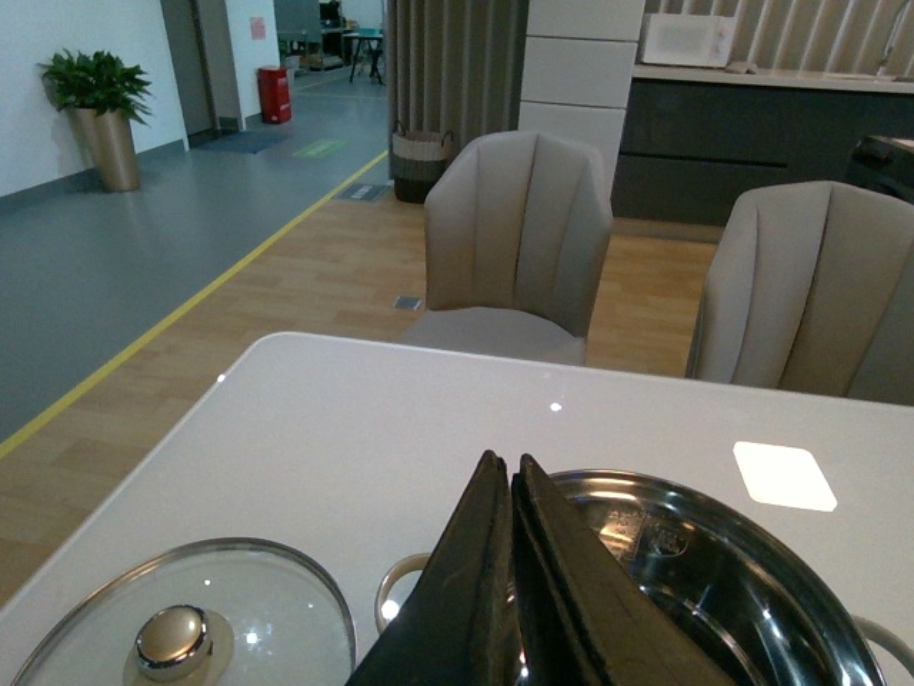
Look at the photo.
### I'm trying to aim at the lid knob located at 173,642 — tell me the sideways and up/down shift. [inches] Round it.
7 to the left and 11 down

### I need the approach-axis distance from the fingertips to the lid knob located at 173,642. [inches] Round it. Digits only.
6

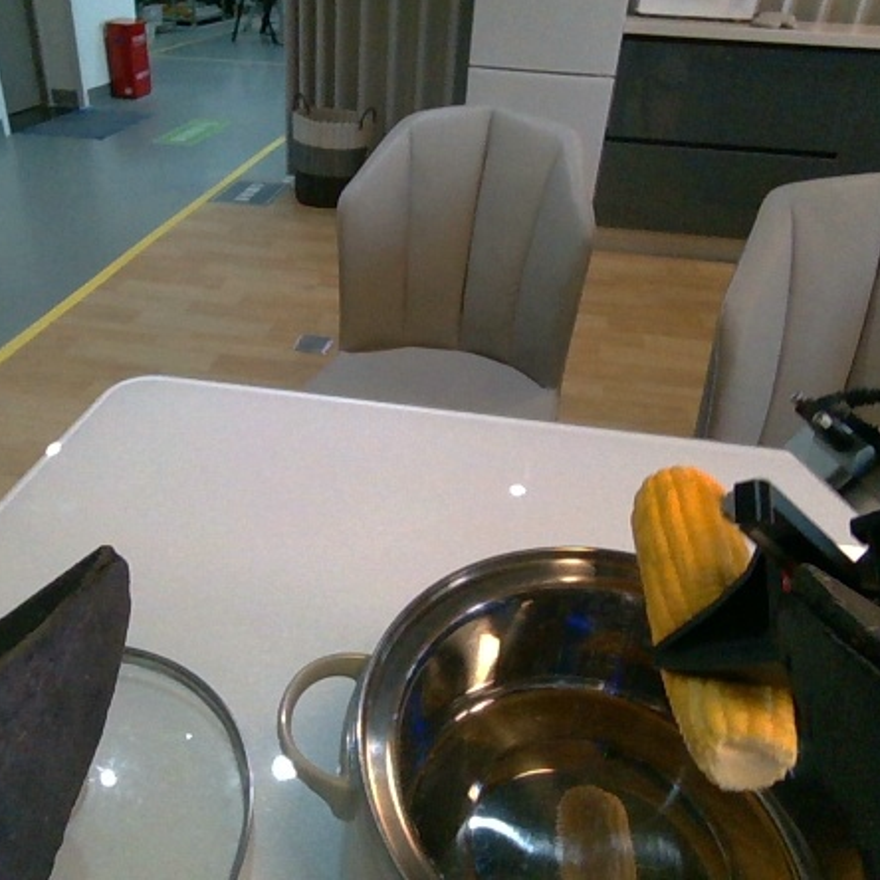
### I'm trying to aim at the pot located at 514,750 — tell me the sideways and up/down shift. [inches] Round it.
3 to the right and 12 down

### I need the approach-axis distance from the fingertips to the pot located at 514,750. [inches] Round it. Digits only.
8

